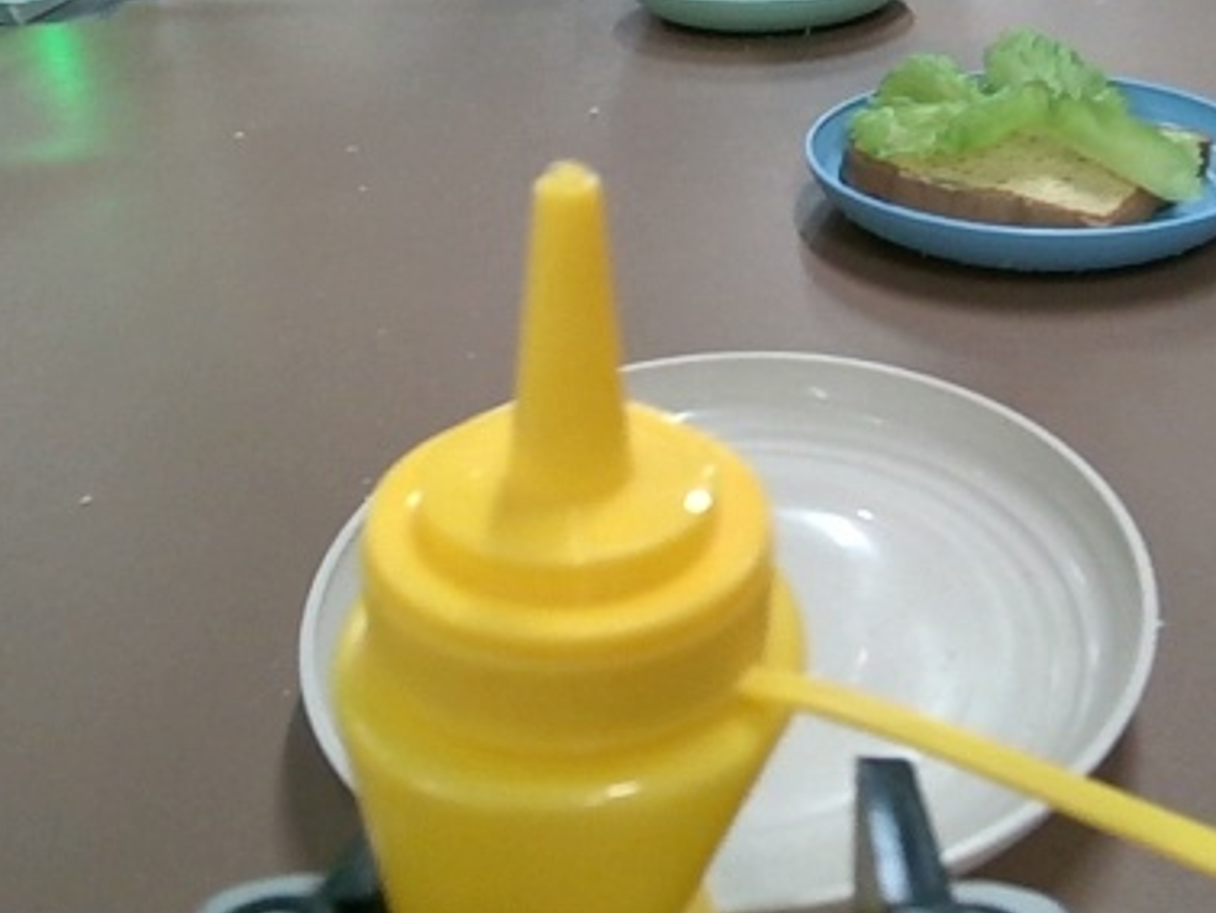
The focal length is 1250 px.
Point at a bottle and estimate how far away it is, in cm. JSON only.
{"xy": [578, 595], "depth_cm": 9.6}
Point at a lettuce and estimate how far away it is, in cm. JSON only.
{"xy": [1036, 88], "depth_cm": 51.4}
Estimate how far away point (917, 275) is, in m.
0.49
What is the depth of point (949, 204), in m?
0.51
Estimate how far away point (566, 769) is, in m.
0.10
